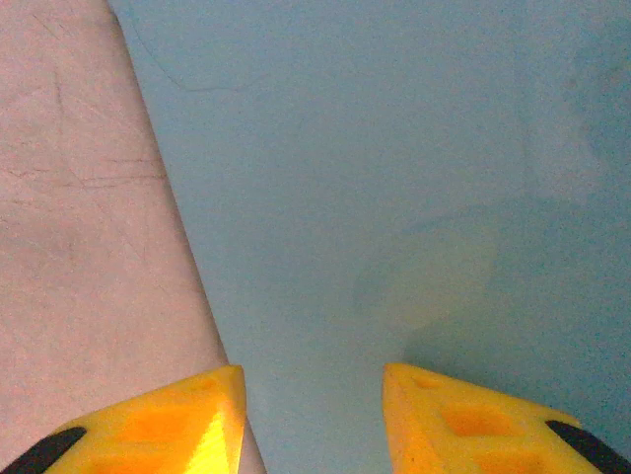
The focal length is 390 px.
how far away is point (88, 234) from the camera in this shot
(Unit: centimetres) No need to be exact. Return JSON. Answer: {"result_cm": 12}
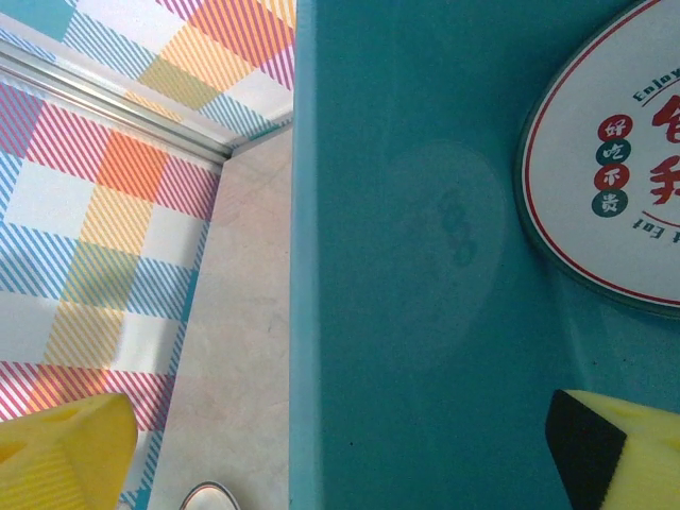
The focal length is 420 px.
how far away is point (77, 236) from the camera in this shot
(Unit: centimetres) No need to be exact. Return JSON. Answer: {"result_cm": 59}
